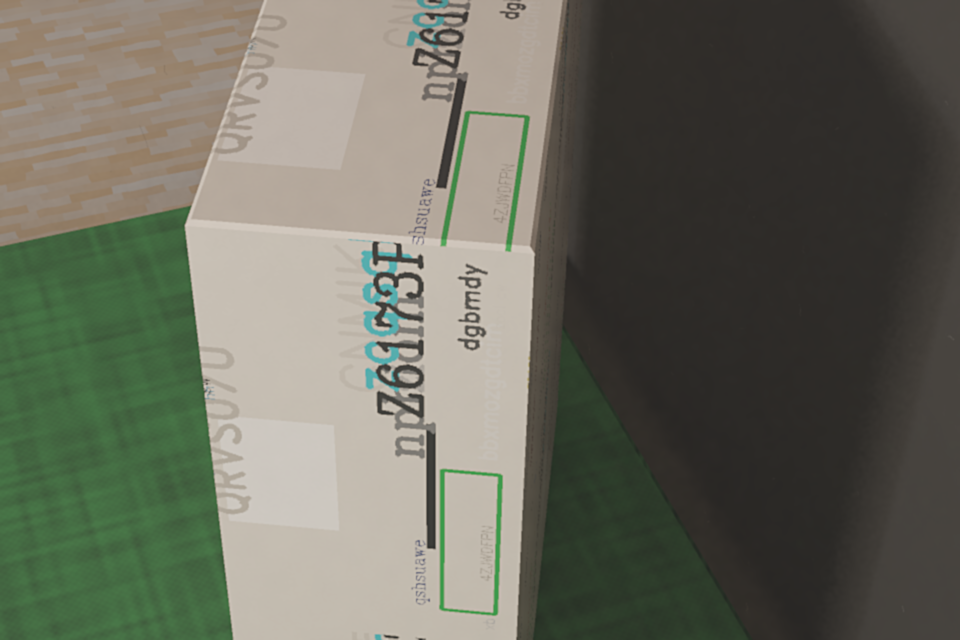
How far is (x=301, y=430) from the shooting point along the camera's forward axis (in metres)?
0.326

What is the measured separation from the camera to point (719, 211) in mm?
503

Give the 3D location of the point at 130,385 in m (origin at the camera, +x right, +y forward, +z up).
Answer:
(-0.107, 0.566, -0.020)

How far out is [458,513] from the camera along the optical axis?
33.6cm

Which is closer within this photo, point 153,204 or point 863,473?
point 863,473

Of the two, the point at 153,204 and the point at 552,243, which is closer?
the point at 552,243

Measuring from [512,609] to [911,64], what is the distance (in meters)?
0.143

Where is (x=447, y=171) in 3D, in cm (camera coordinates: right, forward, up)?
(-0.5, 30.7, 2.5)

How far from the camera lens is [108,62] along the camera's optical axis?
1953 millimetres

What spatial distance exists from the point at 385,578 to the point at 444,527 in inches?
0.77

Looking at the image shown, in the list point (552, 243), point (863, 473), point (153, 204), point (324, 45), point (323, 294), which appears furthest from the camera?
point (153, 204)

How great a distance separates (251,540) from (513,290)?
0.270 feet

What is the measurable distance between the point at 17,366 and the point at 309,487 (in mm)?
261

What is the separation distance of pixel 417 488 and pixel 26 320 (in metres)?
0.288

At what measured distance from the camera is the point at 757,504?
1.720 feet

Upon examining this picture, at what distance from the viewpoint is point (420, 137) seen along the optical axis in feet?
1.030

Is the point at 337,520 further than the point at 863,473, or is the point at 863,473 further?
the point at 863,473

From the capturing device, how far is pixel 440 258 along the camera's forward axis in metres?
0.296

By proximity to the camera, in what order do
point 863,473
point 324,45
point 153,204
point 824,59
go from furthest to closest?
point 153,204 → point 863,473 → point 824,59 → point 324,45

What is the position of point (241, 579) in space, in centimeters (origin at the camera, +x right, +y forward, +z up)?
(-4.6, 35.5, -5.0)

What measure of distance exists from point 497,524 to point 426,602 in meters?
0.027

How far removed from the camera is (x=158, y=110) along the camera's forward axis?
1891 millimetres

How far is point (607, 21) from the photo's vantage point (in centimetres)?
54.8
